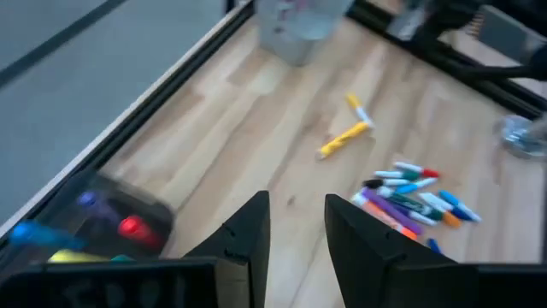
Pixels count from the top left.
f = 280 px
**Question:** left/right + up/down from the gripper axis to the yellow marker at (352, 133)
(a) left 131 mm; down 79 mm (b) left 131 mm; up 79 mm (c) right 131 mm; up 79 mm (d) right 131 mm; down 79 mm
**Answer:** (d) right 131 mm; down 79 mm

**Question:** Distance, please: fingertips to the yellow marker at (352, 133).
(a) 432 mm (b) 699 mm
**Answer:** (a) 432 mm

